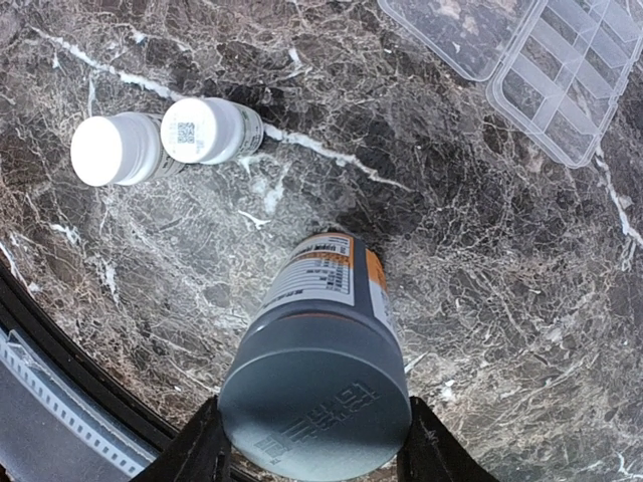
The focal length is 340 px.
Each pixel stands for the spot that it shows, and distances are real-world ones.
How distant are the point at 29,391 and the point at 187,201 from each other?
295mm

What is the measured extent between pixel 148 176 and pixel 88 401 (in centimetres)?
23.4

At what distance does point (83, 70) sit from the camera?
0.539 ft

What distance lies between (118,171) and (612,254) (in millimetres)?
270

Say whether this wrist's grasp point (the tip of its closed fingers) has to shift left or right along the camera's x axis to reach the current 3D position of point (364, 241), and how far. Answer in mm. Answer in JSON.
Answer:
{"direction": "right", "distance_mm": 26}

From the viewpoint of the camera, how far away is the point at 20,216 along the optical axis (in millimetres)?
197

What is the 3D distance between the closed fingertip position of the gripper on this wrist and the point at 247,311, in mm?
107

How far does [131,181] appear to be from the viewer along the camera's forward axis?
13.2cm

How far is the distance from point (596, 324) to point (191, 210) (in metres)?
0.268

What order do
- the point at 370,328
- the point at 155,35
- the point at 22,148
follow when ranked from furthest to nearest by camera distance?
the point at 22,148
the point at 155,35
the point at 370,328

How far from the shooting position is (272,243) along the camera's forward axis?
0.181 meters

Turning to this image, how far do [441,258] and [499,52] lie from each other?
114 mm

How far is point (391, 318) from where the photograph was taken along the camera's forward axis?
11.2 centimetres

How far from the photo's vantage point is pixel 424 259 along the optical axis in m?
0.174

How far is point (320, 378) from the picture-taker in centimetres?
7.6

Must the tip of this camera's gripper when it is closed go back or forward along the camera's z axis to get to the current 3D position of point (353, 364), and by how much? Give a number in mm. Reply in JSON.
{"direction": "back", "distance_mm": 19}

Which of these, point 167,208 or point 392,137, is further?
point 167,208

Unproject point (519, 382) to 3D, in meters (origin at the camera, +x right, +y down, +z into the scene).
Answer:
(0.139, 0.094, 0.189)

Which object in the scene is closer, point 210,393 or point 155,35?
point 155,35

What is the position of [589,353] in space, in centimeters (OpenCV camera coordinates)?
(19.5, 7.9, 17.9)

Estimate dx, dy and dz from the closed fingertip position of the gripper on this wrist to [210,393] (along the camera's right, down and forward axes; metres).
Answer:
(-0.070, 0.052, 0.122)

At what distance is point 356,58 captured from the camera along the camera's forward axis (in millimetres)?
151

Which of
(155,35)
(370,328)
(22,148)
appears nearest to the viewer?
(370,328)

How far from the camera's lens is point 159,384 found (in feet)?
0.720

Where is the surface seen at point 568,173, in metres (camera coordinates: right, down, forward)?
(0.142, -0.038, 0.152)

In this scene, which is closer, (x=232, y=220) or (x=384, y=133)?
(x=384, y=133)

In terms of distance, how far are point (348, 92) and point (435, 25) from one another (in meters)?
0.059
